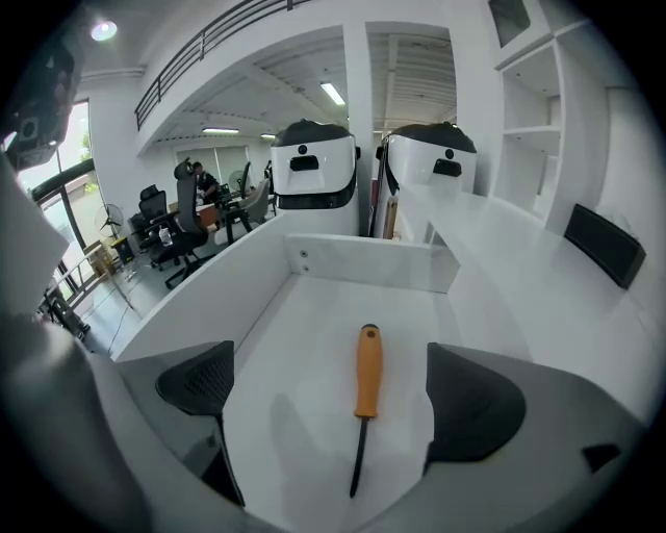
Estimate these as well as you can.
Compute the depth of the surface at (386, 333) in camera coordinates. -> About 18.8 cm.
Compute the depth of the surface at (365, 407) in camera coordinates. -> About 11.2 cm.
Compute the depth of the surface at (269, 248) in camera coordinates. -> About 22.7 cm.
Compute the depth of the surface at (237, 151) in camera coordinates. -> About 464.9 cm.
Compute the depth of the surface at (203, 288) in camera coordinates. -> About 12.9 cm.
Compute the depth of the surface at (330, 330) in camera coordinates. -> About 19.8 cm.
